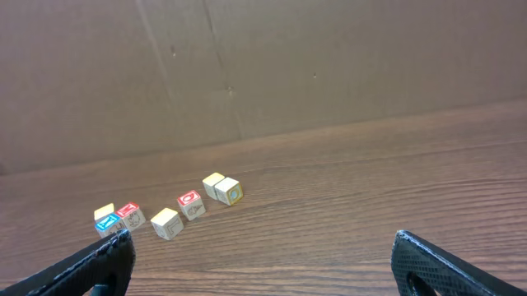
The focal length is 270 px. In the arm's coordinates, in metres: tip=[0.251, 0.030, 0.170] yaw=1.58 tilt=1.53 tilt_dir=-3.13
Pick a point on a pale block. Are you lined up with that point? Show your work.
Pale block: at (167, 223)
Going straight down, the gripper lands: below the picture
Gap right in the picture ≈ -0.172 m
Gap up in the picture ≈ 0.218 m
Picture right, in the arm's axes = (cos(yaw), sin(yaw)) = (cos(1.58), sin(1.58)) = (-0.009, 1.000)
Picture up, in the arm's axes = (-sin(yaw), cos(yaw)) = (-1.000, -0.009)
Move = gap right * picture right + gap up * picture up = -0.172 * (-0.009, 1.000) + 0.218 * (-1.000, -0.009) = (-0.216, -0.174) m
New position = tip + move = (0.251, 0.030) + (-0.216, -0.174) = (0.035, -0.144) m
Distance to move = sqrt((-0.216)^2 + (-0.174)^2) = 0.277 m
Lined up (within 0.02 m)? 0.277 >= 0.02, so no
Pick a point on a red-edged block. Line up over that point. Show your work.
Red-edged block: at (130, 214)
Going straight down, the gripper lands: below the picture
Gap right in the picture ≈ -0.246 m
Gap up in the picture ≈ 0.254 m
Picture right, in the arm's axes = (cos(yaw), sin(yaw)) = (cos(1.58), sin(1.58)) = (-0.009, 1.000)
Picture up, in the arm's axes = (-sin(yaw), cos(yaw)) = (-1.000, -0.009)
Move = gap right * picture right + gap up * picture up = -0.246 * (-0.009, 1.000) + 0.254 * (-1.000, -0.009) = (-0.252, -0.248) m
New position = tip + move = (0.251, 0.030) + (-0.252, -0.248) = (-0.001, -0.218) m
Distance to move = sqrt((-0.252)^2 + (-0.248)^2) = 0.354 m
Lined up before the move (within 0.02 m)? 0.354 >= 0.02, so no
